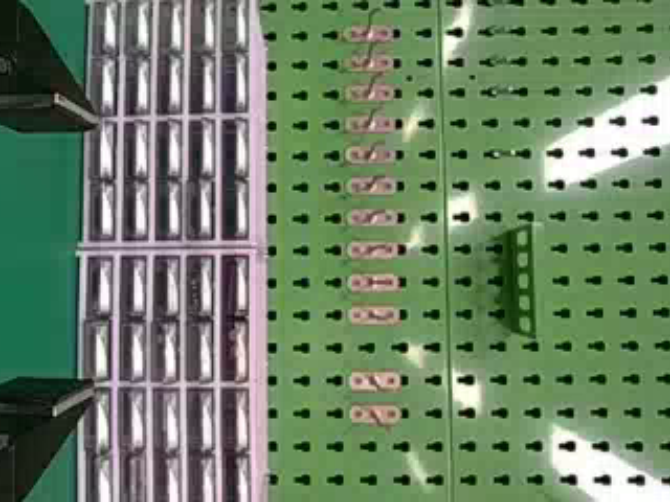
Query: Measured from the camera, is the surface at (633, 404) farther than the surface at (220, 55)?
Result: Yes.
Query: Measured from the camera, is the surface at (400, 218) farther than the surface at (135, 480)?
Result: Yes.
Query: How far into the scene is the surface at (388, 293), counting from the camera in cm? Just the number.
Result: 70.2
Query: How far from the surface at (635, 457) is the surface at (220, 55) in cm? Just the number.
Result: 81.7
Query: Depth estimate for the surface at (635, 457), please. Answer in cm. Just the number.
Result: 70.0
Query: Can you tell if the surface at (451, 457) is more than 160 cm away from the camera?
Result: No.
